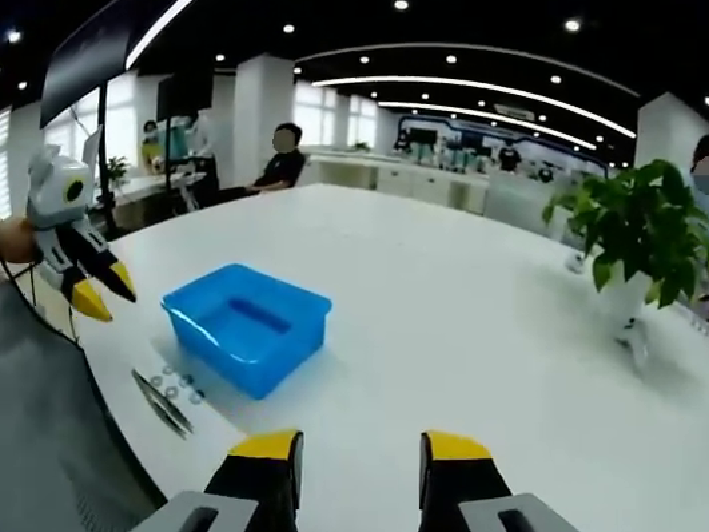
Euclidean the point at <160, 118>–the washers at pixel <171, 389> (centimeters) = 207
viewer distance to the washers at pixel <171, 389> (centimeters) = 21
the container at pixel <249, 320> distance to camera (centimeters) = 32
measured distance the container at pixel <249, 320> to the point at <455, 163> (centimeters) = 537
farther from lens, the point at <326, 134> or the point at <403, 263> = point at <326, 134>
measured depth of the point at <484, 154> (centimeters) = 463
